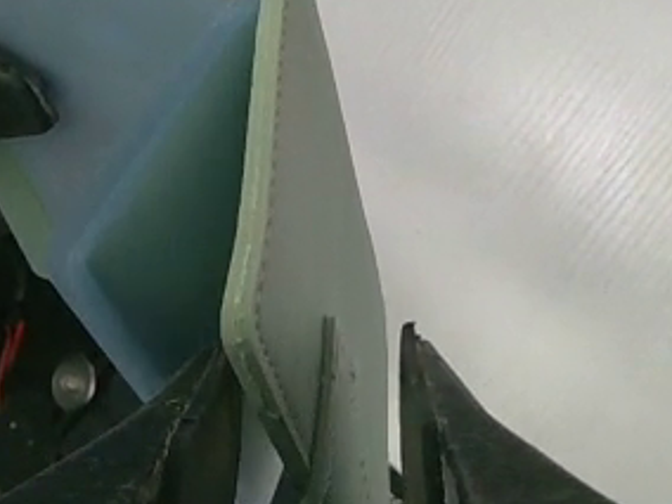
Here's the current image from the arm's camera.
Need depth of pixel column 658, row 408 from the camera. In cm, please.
34.7

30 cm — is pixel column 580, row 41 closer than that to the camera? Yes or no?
no

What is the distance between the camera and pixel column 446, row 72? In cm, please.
42.0

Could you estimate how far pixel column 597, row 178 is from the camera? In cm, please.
37.6

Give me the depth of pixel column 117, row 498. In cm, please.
8.6

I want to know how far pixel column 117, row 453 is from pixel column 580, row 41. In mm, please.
337

